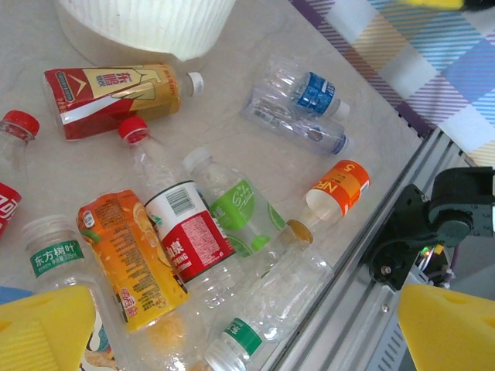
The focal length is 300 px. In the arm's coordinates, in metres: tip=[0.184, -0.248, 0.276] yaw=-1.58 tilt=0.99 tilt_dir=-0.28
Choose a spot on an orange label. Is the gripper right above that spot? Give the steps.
Orange label: pixel (336, 189)
Spot straight below the gripper: (151, 331)
Error right in the image ≈ 0.210 m
Error up in the image ≈ 0.169 m
Image right, in the arm's axes = (cos(yaw), sin(yaw)) = (cos(-1.58), sin(-1.58)) = (-0.009, -1.000)
Image up, in the arm's axes = (-sin(yaw), cos(yaw)) = (1.000, -0.009)
Move = error right · image right + error up · image up = 0.210 · (-0.009, -1.000) + 0.169 · (1.000, -0.009) = (0.167, -0.212) m
Target = tip + move = (0.184, -0.248) + (0.167, -0.212) = (0.351, -0.460) m
Length of the move = √(0.167² + (-0.212)²) = 0.270 m
Lined up (within 0.02 m)? 0.270 ≥ 0.02, so no
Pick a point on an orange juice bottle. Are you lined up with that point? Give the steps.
Orange juice bottle: pixel (132, 263)
Spot straight below the gripper: (151, 331)
Error right in the image ≈ -0.027 m
Error up in the image ≈ 0.053 m
Image right, in the arm's axes = (cos(yaw), sin(yaw)) = (cos(-1.58), sin(-1.58)) = (-0.009, -1.000)
Image up, in the arm's axes = (-sin(yaw), cos(yaw)) = (1.000, -0.009)
Move = error right · image right + error up · image up = -0.027 · (-0.009, -1.000) + 0.053 · (1.000, -0.009) = (0.053, 0.027) m
Target = tip + move = (0.184, -0.248) + (0.053, 0.027) = (0.237, -0.221) m
Length of the move = √(0.053² + 0.027²) = 0.059 m
Lined up (within 0.02 m)? 0.059 ≥ 0.02, so no
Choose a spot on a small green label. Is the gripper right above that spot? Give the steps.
Small green label: pixel (56, 259)
Spot straight below the gripper: (151, 331)
Error right in the image ≈ -0.090 m
Error up in the image ≈ 0.054 m
Image right, in the arm's axes = (cos(yaw), sin(yaw)) = (cos(-1.58), sin(-1.58)) = (-0.009, -1.000)
Image up, in the arm's axes = (-sin(yaw), cos(yaw)) = (1.000, -0.009)
Move = error right · image right + error up · image up = -0.090 · (-0.009, -1.000) + 0.054 · (1.000, -0.009) = (0.055, 0.090) m
Target = tip + move = (0.184, -0.248) + (0.055, 0.090) = (0.239, -0.158) m
Length of the move = √(0.055² + 0.090²) = 0.105 m
Lined up (within 0.02 m)? 0.105 ≥ 0.02, so no
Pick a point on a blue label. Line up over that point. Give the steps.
Blue label: pixel (313, 93)
Spot straight below the gripper: (151, 331)
Error right in the image ≈ 0.194 m
Error up in the image ≈ 0.329 m
Image right, in the arm's axes = (cos(yaw), sin(yaw)) = (cos(-1.58), sin(-1.58)) = (-0.009, -1.000)
Image up, in the arm's axes = (-sin(yaw), cos(yaw)) = (1.000, -0.009)
Move = error right · image right + error up · image up = 0.194 · (-0.009, -1.000) + 0.329 · (1.000, -0.009) = (0.327, -0.197) m
Target = tip + move = (0.184, -0.248) + (0.327, -0.197) = (0.511, -0.445) m
Length of the move = √(0.327² + (-0.197)²) = 0.382 m
Already lined up (within 0.02 m)? 0.382 ≥ 0.02, so no
